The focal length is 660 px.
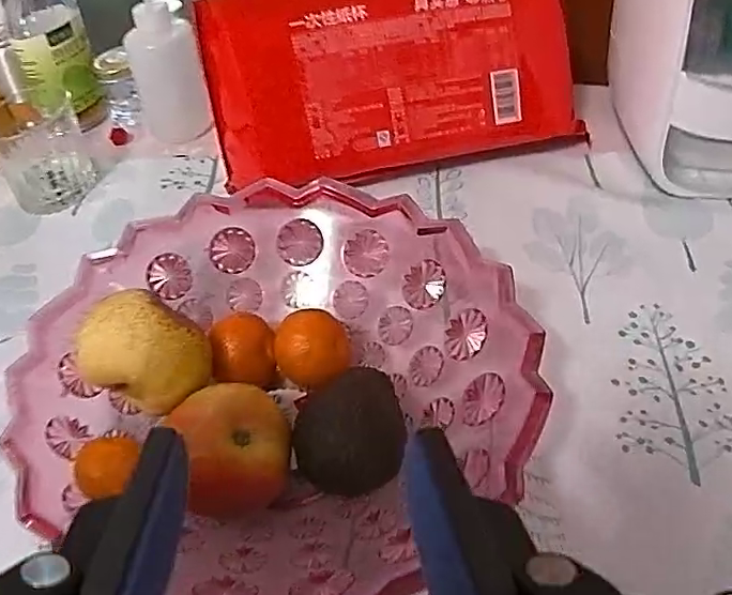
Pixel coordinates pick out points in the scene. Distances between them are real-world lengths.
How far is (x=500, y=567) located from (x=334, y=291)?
0.329m

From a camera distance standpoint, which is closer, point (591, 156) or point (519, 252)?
point (519, 252)

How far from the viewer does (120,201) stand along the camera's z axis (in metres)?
0.518

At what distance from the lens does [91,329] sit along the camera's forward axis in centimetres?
31.5

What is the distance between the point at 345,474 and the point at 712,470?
216 millimetres

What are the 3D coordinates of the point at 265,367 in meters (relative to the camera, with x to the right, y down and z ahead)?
(-0.057, 0.040, 0.368)

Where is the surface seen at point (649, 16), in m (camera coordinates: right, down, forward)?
(0.214, -0.203, 0.419)

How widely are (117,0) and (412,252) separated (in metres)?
0.422

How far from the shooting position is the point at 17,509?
0.261 meters

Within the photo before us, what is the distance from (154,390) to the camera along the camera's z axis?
317 millimetres

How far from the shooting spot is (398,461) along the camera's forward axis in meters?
0.311

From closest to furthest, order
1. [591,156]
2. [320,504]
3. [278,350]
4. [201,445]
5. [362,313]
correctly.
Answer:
[201,445] → [320,504] → [278,350] → [362,313] → [591,156]

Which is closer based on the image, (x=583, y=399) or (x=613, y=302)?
(x=583, y=399)

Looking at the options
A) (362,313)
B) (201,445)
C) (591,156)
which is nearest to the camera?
(201,445)

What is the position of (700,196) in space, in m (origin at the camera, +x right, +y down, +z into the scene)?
(0.277, -0.080, 0.483)

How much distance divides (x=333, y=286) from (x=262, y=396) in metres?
0.110

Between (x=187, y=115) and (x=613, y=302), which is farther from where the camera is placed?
(x=187, y=115)

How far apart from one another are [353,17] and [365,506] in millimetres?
322

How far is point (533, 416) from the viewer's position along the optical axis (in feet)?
0.959

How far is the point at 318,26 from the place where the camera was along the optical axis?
1.408 feet

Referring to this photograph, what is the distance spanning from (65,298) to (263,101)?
7.82 inches

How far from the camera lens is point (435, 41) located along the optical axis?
1.471 feet

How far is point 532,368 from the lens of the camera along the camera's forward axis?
0.313m
